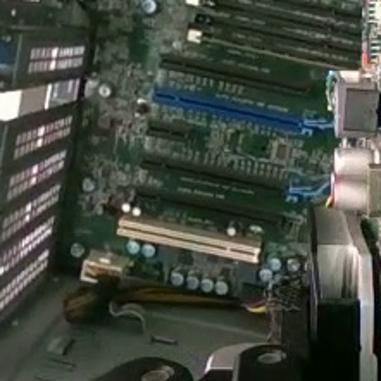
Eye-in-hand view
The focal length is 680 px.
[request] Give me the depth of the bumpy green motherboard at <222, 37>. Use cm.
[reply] About 39.4 centimeters.
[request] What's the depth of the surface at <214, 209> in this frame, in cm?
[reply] Looks like 41.8 centimeters.
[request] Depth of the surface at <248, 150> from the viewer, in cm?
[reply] About 41.0 centimeters.
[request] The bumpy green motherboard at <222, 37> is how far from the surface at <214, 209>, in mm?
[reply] roughly 104 millimeters
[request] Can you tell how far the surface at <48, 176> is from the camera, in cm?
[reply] It's 39.4 centimeters away.
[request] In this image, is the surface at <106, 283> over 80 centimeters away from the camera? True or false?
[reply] false
